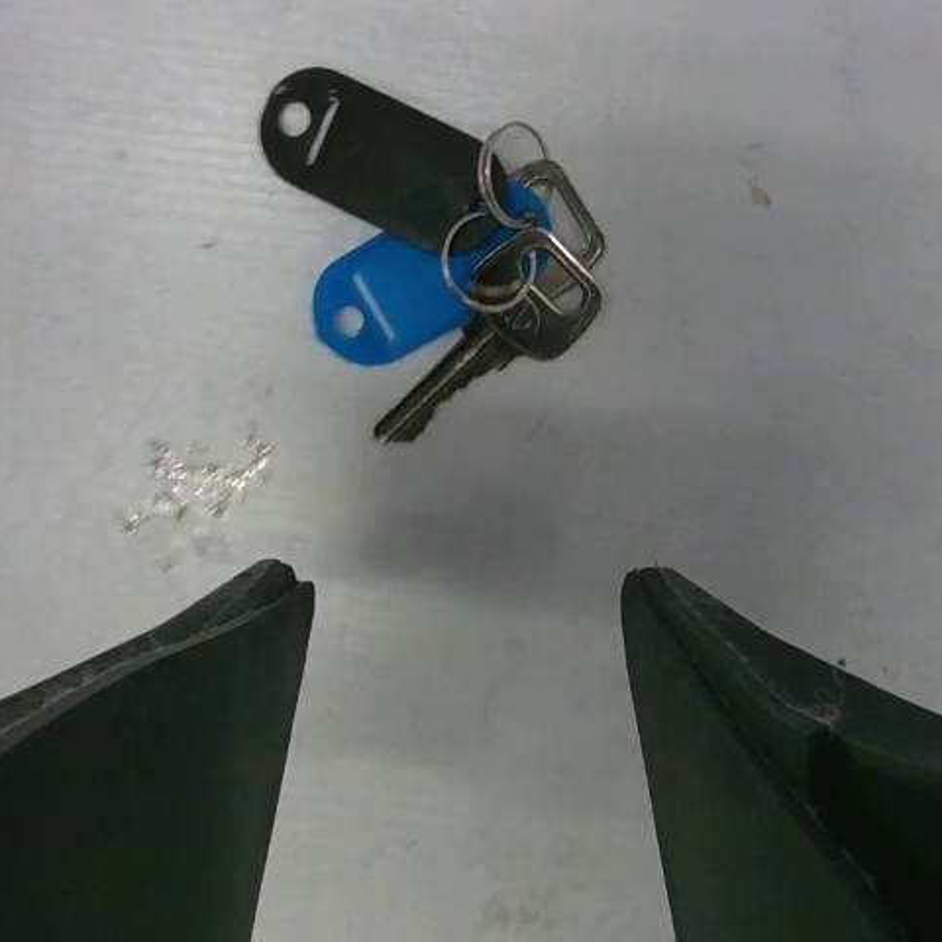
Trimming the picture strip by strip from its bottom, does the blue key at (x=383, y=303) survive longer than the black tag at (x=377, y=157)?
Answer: no
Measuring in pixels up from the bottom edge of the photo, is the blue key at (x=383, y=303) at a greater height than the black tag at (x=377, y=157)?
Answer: no
